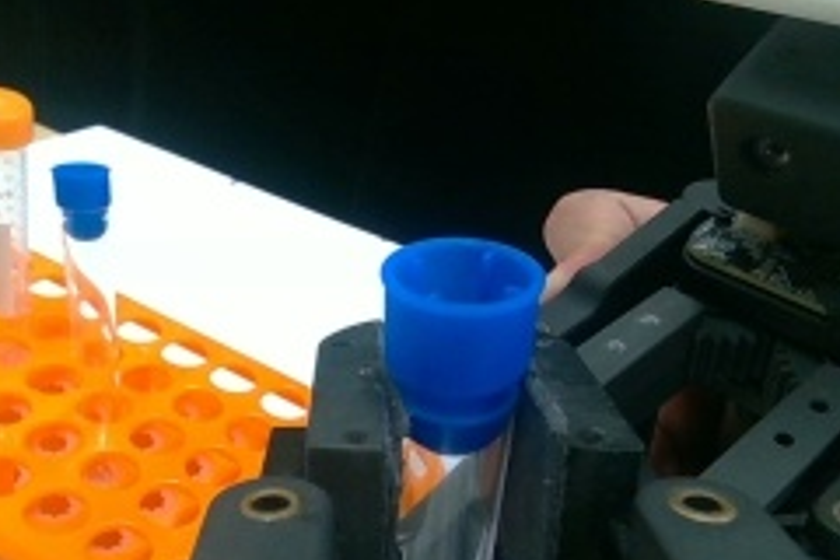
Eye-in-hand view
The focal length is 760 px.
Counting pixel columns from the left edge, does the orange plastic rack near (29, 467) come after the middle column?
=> no
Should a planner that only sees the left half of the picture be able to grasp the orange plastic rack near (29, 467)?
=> yes
